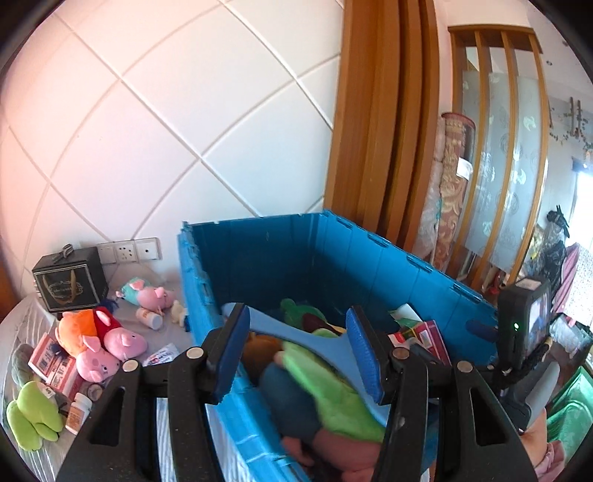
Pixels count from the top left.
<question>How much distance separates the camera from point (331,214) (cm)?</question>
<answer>Point (331,214) sits about 61.0 cm away.</answer>
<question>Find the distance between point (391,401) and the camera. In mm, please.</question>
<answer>I'd estimate 63 mm.</answer>
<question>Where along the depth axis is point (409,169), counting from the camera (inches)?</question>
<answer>It's about 30.4 in away.</answer>
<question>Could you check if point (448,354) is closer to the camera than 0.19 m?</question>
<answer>Nope</answer>
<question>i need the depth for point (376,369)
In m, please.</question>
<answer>It's 0.071 m away.</answer>
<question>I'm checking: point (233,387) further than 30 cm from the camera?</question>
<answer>Nope</answer>
